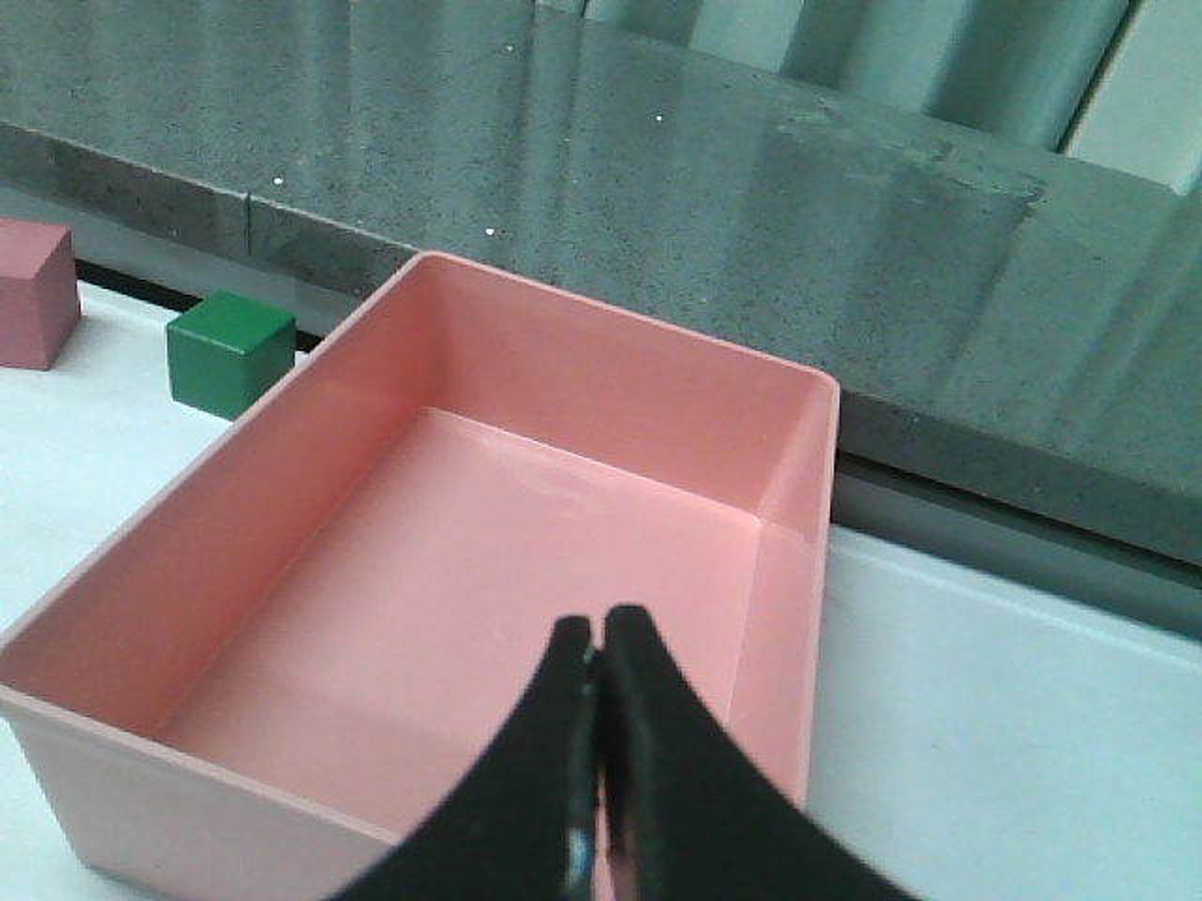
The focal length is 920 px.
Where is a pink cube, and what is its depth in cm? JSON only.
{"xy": [40, 291], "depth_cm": 49.8}
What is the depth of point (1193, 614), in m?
0.53
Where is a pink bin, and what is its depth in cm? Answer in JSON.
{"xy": [248, 695], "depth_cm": 38.0}
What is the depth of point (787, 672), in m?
0.35
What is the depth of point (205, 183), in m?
0.53
